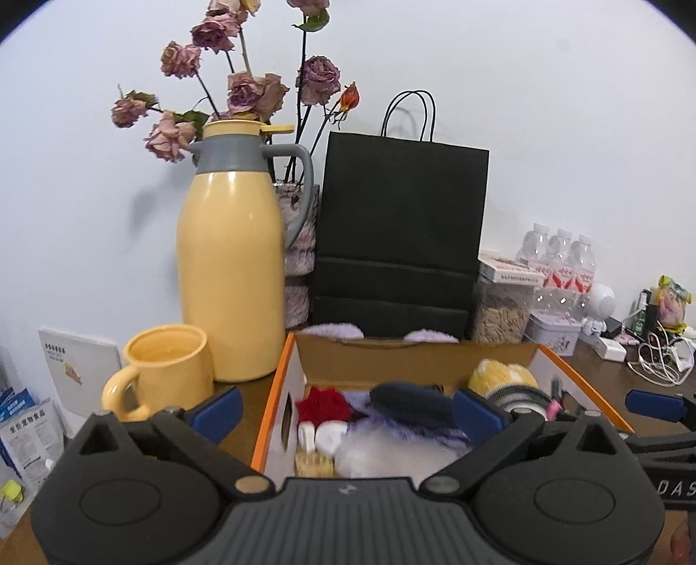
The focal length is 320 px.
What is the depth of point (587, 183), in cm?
50.7
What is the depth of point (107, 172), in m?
0.544
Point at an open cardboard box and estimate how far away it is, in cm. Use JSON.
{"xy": [279, 383], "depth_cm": 26.3}
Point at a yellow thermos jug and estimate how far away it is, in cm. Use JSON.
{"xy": [231, 270], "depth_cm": 33.4}
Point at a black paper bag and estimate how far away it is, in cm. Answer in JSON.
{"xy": [400, 226], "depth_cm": 47.2}
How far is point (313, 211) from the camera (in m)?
0.488
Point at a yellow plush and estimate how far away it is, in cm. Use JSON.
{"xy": [500, 374], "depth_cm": 30.8}
